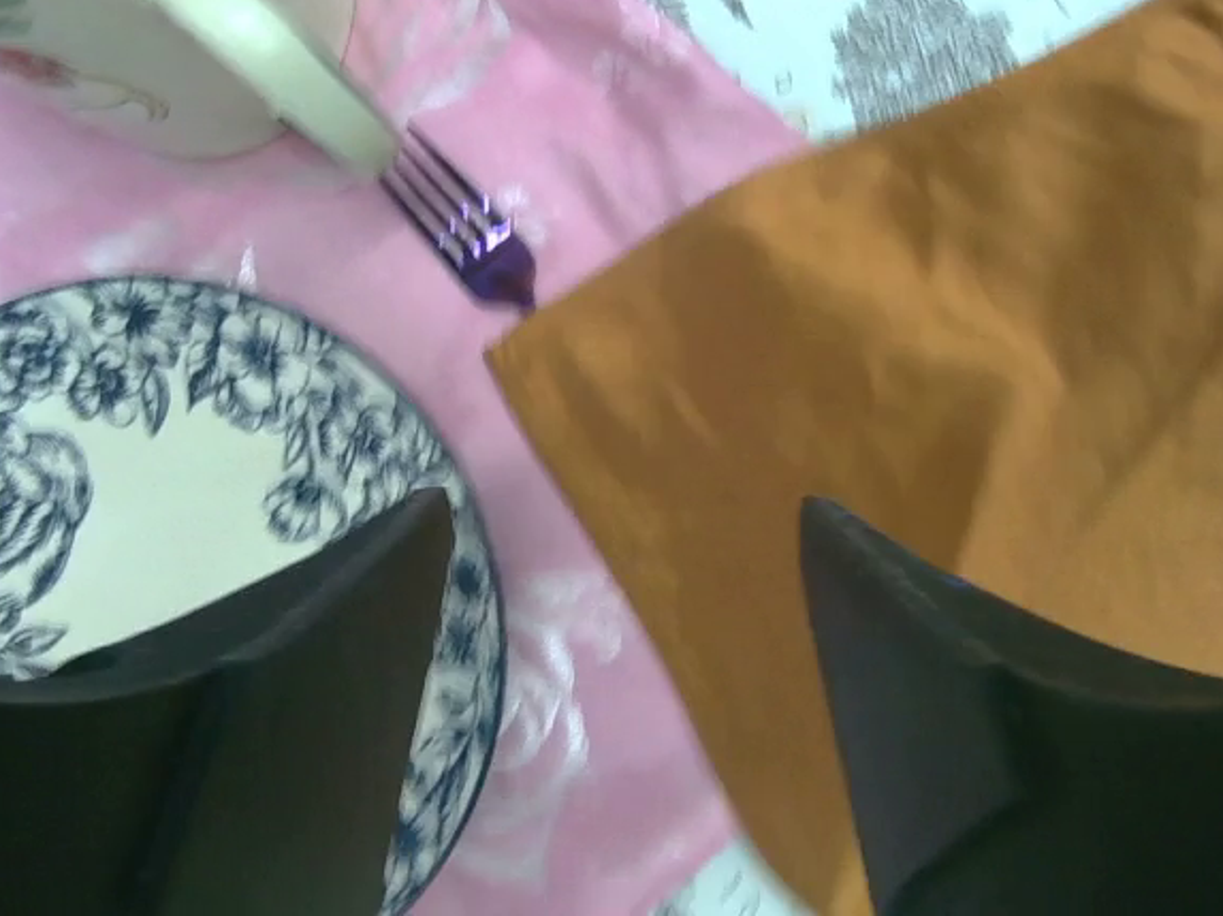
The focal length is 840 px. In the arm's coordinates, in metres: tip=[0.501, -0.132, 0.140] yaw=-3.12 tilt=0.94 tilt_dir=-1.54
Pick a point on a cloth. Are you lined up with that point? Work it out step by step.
Cloth: pixel (600, 810)
Where the gripper would land if it went straight down: (632, 491)
Offset right in the picture: about -0.009 m
Offset up in the picture: about -0.096 m
Picture right, in the arm's axes = (cos(yaw), sin(yaw)) = (cos(-3.12), sin(-3.12)) = (-1.000, -0.022)
Picture up, in the arm's axes = (-sin(yaw), cos(yaw)) = (0.022, -1.000)
Move = offset right * picture right + offset up * picture up = -0.009 * (-1.000, -0.022) + (-0.096) * (0.022, -1.000) = (0.007, 0.096) m
Goal = tip + move = (0.501, -0.132) + (0.007, 0.096) = (0.508, -0.036) m
Distance to move = sqrt(0.007^2 + 0.096^2) = 0.096 m
Lined up (within 0.02 m)? 0.096 >= 0.02, so no
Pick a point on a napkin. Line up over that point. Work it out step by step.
Napkin: pixel (1019, 323)
Where the gripper would land if it went straight down: (632, 491)
Offset right in the picture: about 0.114 m
Offset up in the picture: about 0.050 m
Picture right, in the arm's axes = (cos(yaw), sin(yaw)) = (cos(-3.12), sin(-3.12)) = (-1.000, -0.022)
Picture up, in the arm's axes = (-sin(yaw), cos(yaw)) = (0.022, -1.000)
Move = offset right * picture right + offset up * picture up = 0.114 * (-1.000, -0.022) + 0.050 * (0.022, -1.000) = (-0.113, -0.053) m
Goal = tip + move = (0.501, -0.132) + (-0.113, -0.053) = (0.388, -0.185) m
Distance to move = sqrt((-0.113)^2 + (-0.053)^2) = 0.125 m
Already lined up (within 0.02 m)? 0.125 >= 0.02, so no
